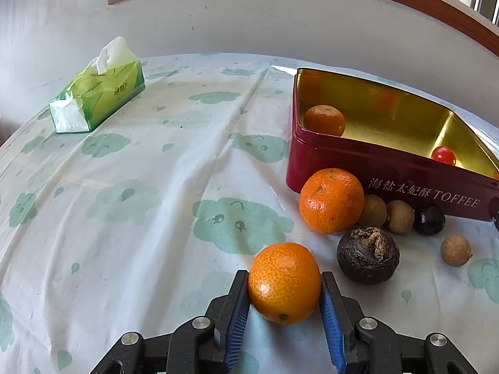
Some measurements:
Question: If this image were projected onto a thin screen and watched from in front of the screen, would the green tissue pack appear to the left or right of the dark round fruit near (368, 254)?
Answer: left

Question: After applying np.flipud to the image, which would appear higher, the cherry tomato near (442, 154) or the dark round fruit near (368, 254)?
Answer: the dark round fruit

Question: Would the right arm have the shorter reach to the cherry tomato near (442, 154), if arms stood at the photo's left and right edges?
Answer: yes

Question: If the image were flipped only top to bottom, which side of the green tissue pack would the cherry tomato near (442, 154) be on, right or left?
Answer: right

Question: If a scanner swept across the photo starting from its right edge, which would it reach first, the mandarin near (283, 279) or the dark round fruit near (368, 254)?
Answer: the dark round fruit

